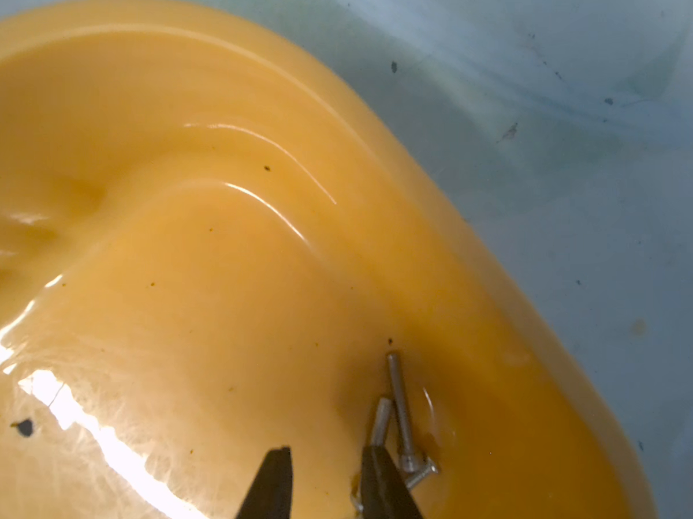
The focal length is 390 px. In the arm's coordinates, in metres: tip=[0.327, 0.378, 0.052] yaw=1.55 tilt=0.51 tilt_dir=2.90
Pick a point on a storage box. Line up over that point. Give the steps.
Storage box: pixel (296, 242)
Spot straight below the gripper: (305, 410)
Offset right in the picture ≈ -0.004 m
Offset up in the picture ≈ 0.052 m
Picture right, in the arm's axes = (cos(yaw), sin(yaw)) = (cos(1.55), sin(1.55)) = (0.021, 1.000)
Picture up, in the arm's axes = (-sin(yaw), cos(yaw)) = (-1.000, 0.021)
Move = offset right × picture right + offset up × picture up = -0.004 × (0.021, 1.000) + 0.052 × (-1.000, 0.021) = (-0.052, -0.003) m
Target = tip + move = (0.327, 0.378) + (-0.052, -0.003) = (0.275, 0.375) m
Length of the move = √((-0.052)² + (-0.003)²) = 0.052 m
Lined up already (within 0.02 m)? 0.052 ≥ 0.02, so no
